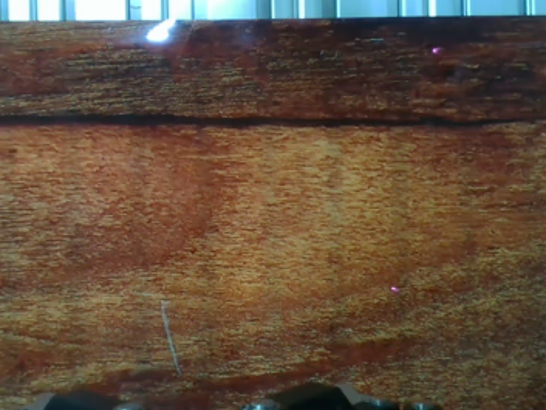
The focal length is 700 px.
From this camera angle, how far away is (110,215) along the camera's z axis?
42.0cm

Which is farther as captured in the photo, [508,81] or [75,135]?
[508,81]

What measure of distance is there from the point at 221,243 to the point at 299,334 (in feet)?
0.241

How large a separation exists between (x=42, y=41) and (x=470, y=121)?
267 millimetres

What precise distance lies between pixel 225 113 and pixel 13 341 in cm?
18.9

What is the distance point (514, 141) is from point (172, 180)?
0.696ft

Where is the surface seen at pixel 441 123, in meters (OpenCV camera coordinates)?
(0.103, -0.051, 0.443)

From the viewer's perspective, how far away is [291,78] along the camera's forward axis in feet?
1.417

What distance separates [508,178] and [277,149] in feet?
0.470

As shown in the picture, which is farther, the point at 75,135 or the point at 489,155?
the point at 489,155

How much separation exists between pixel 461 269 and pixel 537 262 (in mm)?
47

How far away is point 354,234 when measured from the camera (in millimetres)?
437

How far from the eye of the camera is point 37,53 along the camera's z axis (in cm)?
41.4

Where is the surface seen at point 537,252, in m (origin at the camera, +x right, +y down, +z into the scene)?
(0.162, 0.029, 0.450)

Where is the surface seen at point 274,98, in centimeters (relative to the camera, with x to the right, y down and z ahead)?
(0.1, -6.6, 43.1)

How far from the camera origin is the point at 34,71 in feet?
1.359

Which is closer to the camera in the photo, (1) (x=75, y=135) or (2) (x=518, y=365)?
(1) (x=75, y=135)

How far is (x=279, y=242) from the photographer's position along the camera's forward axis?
431 mm

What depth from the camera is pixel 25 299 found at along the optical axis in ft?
1.360

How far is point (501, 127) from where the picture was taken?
44.7cm

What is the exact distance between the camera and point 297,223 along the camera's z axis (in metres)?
0.433
